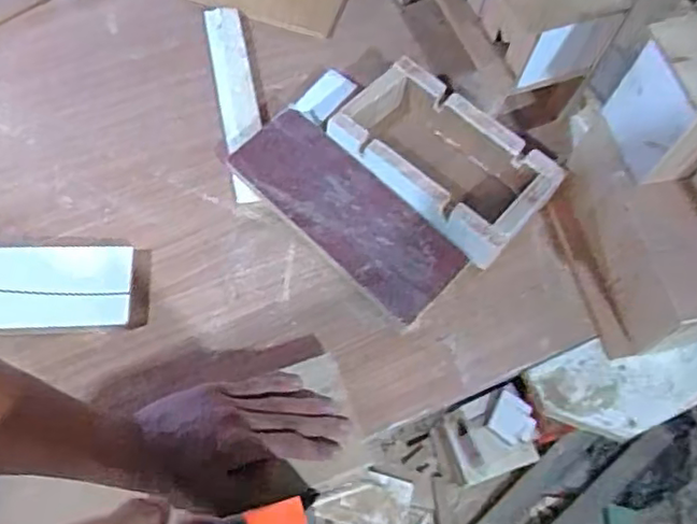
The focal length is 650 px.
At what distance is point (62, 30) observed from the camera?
2.350ft

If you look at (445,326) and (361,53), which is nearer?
(445,326)

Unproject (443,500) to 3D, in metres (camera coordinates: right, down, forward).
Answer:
(0.178, 0.447, 1.229)

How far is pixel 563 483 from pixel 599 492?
6.6cm

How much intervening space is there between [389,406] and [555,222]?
25.3 centimetres

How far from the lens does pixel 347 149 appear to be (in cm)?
63.6

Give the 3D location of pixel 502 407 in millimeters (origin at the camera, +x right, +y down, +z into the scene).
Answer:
(269, 254, 1148)

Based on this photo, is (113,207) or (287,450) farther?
(113,207)

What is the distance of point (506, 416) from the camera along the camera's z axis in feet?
3.761

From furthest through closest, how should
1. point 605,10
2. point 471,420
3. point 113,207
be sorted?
point 471,420 → point 113,207 → point 605,10

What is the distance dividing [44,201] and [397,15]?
44.2 cm

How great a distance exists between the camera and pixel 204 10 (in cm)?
73.3

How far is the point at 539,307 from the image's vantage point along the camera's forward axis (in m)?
0.622

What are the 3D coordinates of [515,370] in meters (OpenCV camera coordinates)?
(0.151, 0.098, 0.593)

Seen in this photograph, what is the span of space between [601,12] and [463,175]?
0.194m

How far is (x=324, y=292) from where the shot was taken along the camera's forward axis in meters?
0.605

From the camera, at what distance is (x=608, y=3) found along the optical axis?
1.861 ft

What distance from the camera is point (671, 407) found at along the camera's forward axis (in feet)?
1.926

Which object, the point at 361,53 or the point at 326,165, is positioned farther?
the point at 361,53

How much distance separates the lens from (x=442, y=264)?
1.996 feet

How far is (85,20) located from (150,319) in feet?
1.247

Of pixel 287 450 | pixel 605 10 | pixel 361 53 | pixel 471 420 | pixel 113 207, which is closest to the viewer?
pixel 287 450

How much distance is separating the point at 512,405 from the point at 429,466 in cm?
21.3
